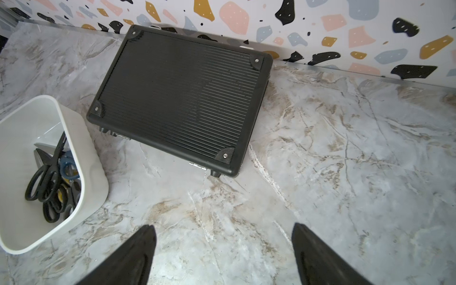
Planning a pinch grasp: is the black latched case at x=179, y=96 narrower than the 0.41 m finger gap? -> Yes
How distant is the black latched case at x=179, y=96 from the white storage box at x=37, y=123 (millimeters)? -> 339 mm
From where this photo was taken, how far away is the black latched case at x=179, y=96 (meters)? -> 0.274 m
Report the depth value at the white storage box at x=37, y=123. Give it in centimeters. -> 34.5 cm
